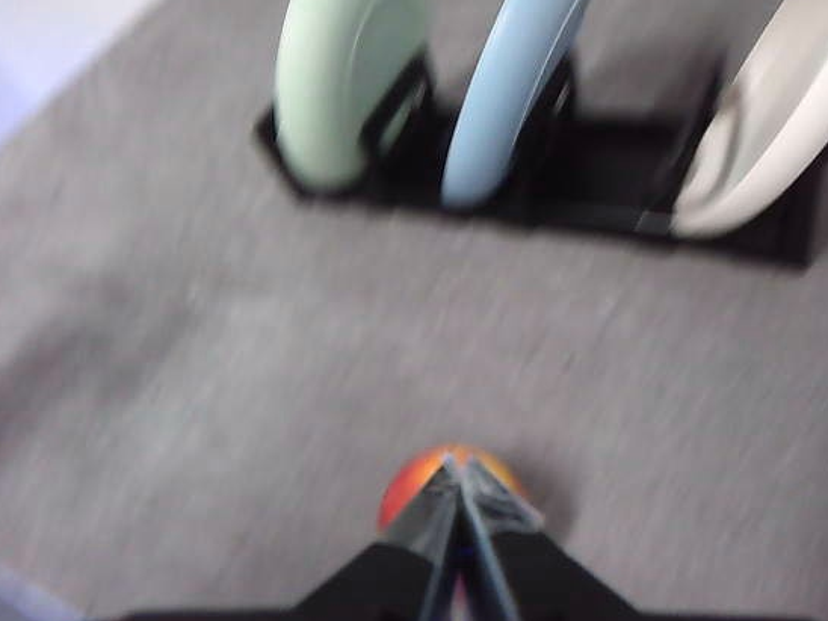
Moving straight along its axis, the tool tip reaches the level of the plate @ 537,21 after 270 mm.
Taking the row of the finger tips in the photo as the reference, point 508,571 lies below it.
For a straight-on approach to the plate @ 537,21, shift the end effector 40 mm right and 102 mm up.
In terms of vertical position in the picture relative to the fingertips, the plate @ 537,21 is further up.
